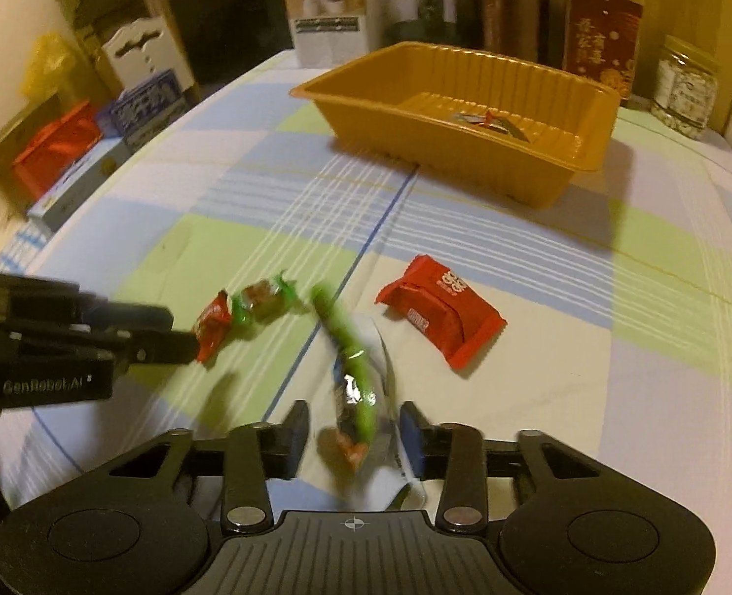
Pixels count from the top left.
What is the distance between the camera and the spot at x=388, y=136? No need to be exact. 30 centimetres.
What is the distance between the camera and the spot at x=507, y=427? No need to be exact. 17 centimetres.
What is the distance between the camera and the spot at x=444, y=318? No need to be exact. 19 centimetres.
